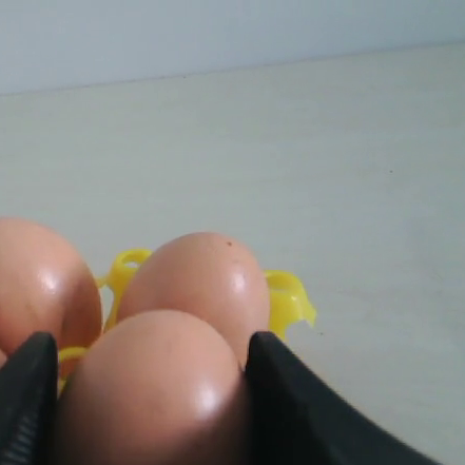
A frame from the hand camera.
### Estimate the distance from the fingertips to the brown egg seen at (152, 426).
Approximately 35 mm.

